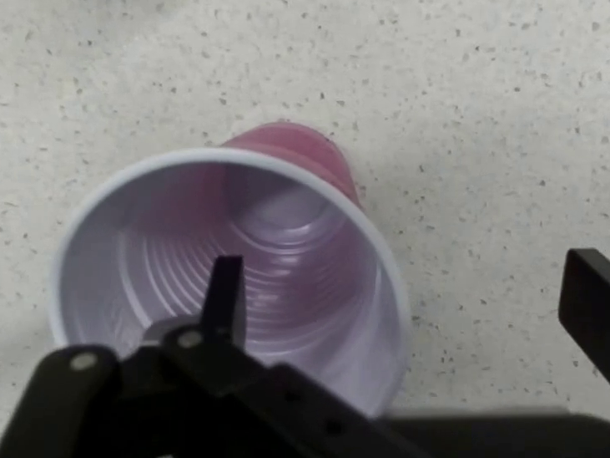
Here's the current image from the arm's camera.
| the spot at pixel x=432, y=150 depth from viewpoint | 24.8 cm |
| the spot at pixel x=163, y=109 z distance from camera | 25.2 cm |
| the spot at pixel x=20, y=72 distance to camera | 25.1 cm |
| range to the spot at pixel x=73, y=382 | 10.3 cm |
